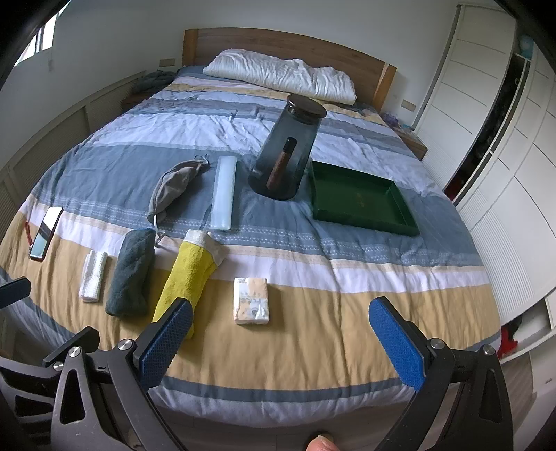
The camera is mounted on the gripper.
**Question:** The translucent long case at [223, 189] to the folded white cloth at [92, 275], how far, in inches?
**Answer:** Approximately 14.0in

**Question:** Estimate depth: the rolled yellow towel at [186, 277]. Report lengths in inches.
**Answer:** Approximately 12.9in

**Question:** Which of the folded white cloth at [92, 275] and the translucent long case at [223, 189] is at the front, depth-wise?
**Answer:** The folded white cloth

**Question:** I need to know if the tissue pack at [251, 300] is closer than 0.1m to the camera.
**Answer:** No

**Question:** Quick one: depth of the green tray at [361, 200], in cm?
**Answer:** Approximately 61.0cm

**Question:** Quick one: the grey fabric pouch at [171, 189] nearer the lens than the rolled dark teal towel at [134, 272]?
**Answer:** No

